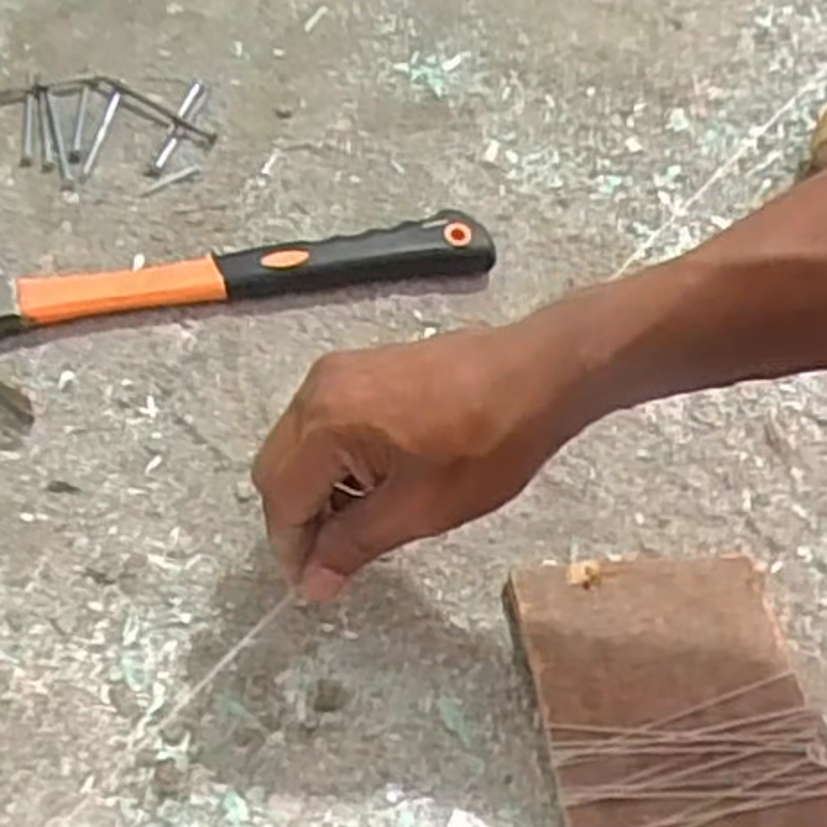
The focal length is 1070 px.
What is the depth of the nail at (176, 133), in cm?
62.1
